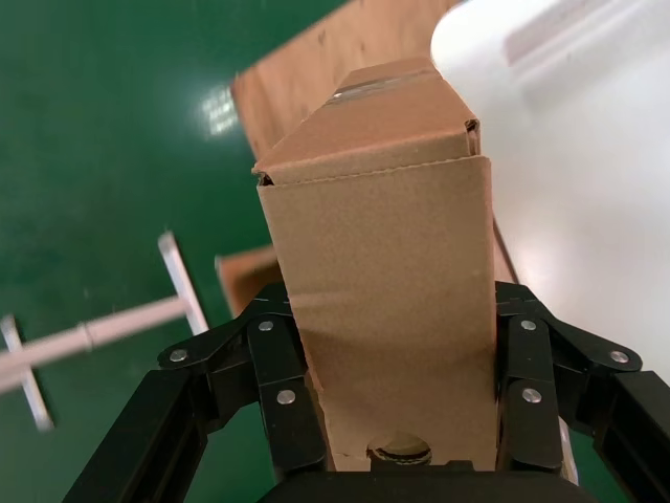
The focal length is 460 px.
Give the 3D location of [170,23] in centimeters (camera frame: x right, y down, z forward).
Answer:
(-43.8, -60.8, 124.1)

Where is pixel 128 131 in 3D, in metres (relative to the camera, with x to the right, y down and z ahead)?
(-0.600, -0.349, 1.360)

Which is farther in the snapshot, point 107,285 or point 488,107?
point 107,285

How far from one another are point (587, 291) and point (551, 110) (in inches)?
9.00

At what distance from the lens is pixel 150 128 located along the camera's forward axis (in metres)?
1.33

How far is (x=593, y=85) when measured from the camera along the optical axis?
1.650 ft

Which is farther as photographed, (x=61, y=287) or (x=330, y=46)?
(x=61, y=287)

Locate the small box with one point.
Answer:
(387, 292)

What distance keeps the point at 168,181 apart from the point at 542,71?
43.70 inches

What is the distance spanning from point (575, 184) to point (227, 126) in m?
0.96

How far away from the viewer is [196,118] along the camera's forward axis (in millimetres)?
1281

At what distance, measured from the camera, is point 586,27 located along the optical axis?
0.49 m

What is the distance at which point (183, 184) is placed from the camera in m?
1.34

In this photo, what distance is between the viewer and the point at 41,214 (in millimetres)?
1538

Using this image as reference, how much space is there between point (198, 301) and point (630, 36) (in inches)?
49.49

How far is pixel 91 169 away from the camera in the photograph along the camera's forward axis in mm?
1431

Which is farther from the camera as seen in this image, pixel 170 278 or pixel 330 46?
pixel 170 278

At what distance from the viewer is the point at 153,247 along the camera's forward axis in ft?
4.68
